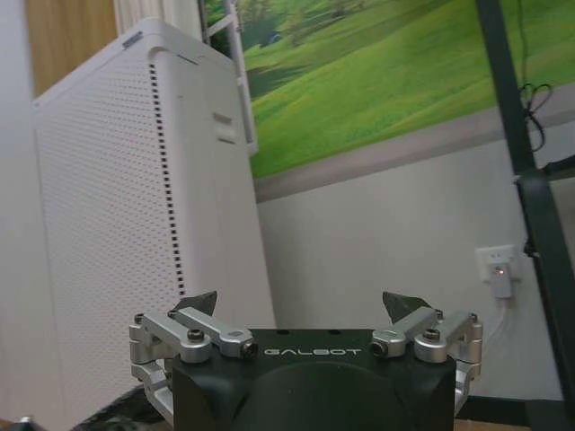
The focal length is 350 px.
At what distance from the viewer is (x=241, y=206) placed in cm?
87.9

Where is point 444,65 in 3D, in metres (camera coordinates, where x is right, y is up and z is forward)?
(0.420, 0.396, 0.908)

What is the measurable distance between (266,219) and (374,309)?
45.8cm

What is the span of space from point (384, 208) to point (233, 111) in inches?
19.52

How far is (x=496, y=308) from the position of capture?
2.813 feet

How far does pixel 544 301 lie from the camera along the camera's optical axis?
2.308ft

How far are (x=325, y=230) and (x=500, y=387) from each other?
0.604 meters

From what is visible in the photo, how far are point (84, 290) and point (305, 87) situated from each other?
2.847 ft

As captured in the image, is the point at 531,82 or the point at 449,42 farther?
the point at 449,42

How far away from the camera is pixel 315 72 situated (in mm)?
1104

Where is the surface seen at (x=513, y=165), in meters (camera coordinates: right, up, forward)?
(0.471, 0.107, 0.713)

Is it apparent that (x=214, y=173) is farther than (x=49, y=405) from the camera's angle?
No

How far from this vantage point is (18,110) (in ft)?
3.636

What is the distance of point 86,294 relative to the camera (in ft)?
2.880

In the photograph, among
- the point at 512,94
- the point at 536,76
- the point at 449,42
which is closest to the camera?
the point at 512,94

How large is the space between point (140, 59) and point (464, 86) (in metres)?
0.778

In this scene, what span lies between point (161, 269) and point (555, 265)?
717 mm

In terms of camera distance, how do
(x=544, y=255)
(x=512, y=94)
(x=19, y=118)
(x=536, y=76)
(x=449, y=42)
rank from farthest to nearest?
(x=19, y=118) → (x=449, y=42) → (x=536, y=76) → (x=512, y=94) → (x=544, y=255)

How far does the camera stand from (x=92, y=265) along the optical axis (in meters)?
0.859

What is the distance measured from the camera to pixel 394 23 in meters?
0.971

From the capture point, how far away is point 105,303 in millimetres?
834

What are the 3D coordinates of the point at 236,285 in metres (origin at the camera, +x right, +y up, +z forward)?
(-0.106, -0.154, 0.807)

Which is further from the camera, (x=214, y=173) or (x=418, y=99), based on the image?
(x=418, y=99)
